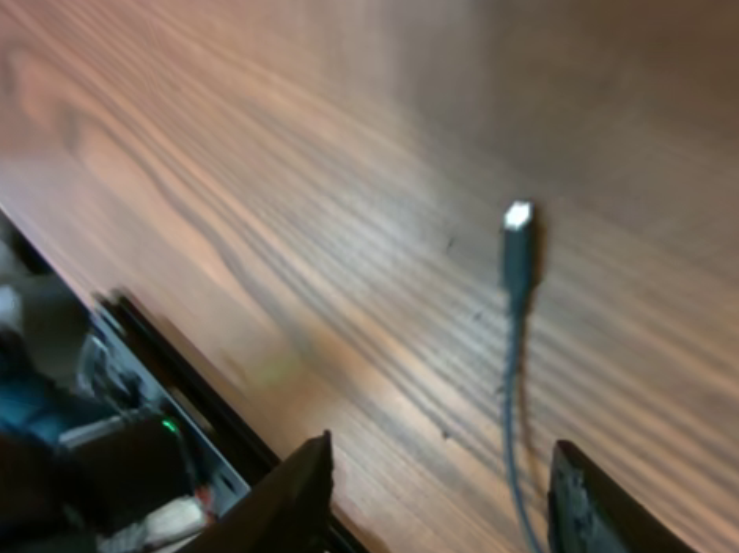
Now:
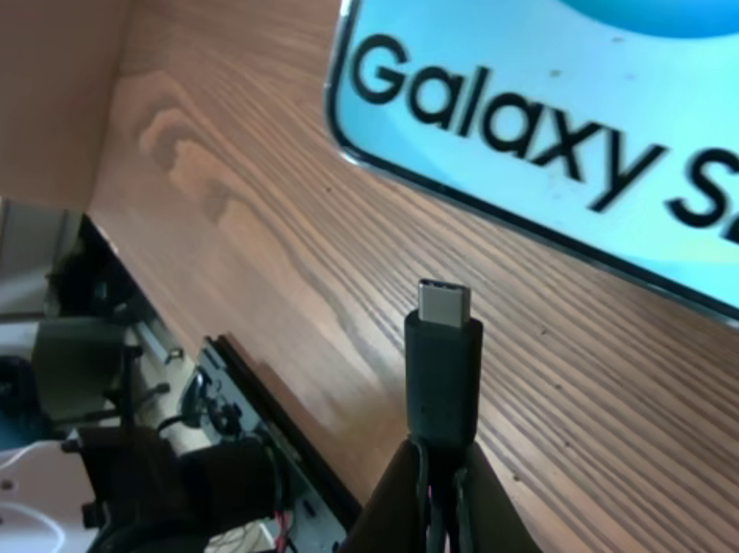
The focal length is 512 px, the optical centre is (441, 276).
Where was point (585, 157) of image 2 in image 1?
moved
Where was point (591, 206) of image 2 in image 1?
moved
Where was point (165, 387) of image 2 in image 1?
hidden
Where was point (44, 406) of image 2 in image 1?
[38, 366]
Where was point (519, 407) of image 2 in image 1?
[436, 346]
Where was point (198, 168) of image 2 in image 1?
[41, 87]
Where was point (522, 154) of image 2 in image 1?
moved
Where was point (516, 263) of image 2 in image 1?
[404, 148]
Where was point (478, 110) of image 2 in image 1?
moved
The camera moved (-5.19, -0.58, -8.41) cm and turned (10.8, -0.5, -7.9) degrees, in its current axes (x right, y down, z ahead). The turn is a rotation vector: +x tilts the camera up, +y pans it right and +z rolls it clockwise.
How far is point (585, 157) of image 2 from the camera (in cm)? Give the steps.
Match in image 1: it moved, so can't triangulate
Estimated depth ≈ 5.7 cm
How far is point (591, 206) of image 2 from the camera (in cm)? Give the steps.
Match in image 1: it moved, so can't triangulate
Estimated depth ≈ 5.8 cm
